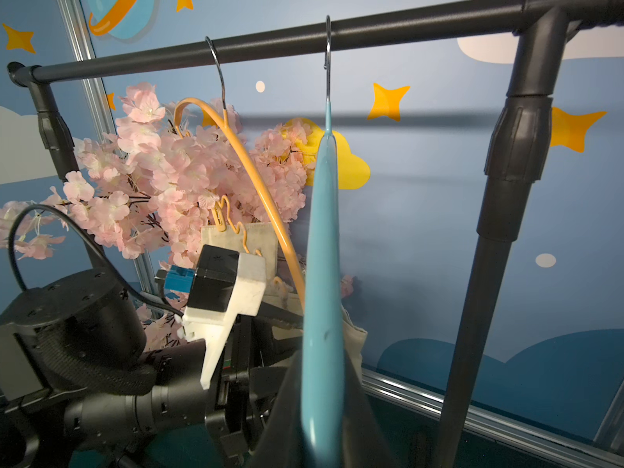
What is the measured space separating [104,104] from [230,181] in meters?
0.564

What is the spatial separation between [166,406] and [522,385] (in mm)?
630

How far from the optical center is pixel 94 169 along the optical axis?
0.419 meters

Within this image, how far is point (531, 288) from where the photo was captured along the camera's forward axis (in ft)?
1.484

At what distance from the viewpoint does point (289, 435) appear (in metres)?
0.066

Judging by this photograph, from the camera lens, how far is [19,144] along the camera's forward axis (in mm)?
629

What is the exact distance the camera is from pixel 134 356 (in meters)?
0.200

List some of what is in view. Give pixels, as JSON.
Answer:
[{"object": "blue hanger", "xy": [323, 242]}]

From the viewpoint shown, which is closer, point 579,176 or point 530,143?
point 530,143

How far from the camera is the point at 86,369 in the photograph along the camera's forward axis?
0.568 ft

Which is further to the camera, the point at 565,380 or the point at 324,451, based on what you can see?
the point at 565,380

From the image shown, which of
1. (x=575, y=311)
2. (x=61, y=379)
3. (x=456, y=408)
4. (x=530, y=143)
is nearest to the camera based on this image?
(x=530, y=143)

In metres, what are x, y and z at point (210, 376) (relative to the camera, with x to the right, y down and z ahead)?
(-0.074, 0.096, 0.198)

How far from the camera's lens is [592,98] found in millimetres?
339

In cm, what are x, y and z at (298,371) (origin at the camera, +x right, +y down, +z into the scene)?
(-0.4, 4.1, 8.7)

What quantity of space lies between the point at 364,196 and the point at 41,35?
85.6 centimetres

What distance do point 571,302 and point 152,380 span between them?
596mm

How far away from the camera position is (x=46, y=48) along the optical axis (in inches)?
24.82
